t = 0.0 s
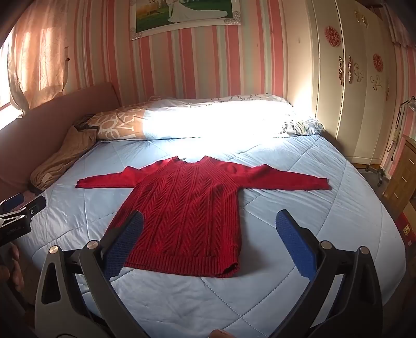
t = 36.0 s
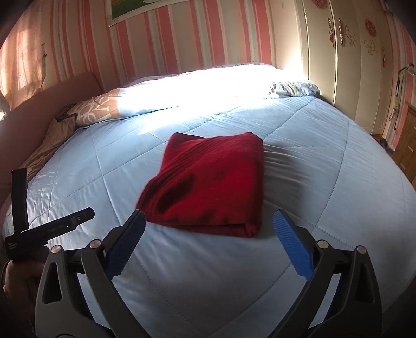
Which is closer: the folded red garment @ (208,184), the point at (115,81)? The folded red garment @ (208,184).
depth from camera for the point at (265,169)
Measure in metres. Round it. About 0.4 m.
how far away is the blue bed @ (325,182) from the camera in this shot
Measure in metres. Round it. About 0.3 m.
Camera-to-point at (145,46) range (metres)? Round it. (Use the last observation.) About 1.3 m.
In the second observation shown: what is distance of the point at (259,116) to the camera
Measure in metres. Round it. About 0.6 m.
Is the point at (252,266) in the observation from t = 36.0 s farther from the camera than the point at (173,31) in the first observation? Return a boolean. False
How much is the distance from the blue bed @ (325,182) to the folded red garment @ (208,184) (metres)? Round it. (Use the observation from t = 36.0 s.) About 0.3 m.
